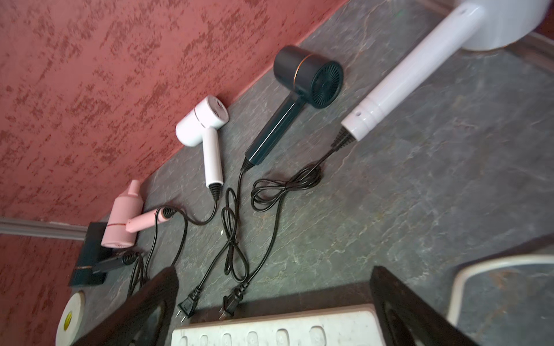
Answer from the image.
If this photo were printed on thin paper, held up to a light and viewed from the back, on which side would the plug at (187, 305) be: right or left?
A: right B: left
A
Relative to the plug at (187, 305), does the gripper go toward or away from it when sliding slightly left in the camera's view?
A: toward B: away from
A
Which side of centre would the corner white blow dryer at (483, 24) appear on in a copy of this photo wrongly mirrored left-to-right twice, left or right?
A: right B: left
A
